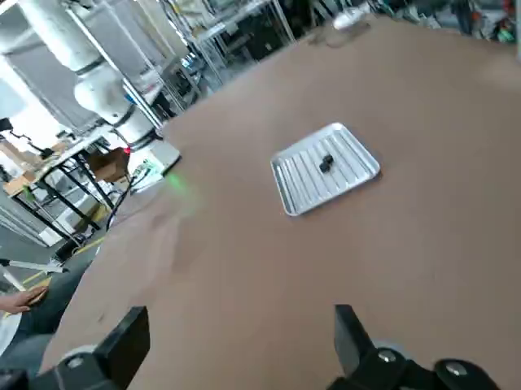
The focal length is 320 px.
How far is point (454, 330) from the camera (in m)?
0.343
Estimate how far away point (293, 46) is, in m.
1.577
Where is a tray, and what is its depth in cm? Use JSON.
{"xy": [305, 183], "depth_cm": 67.3}
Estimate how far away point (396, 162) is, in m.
0.584
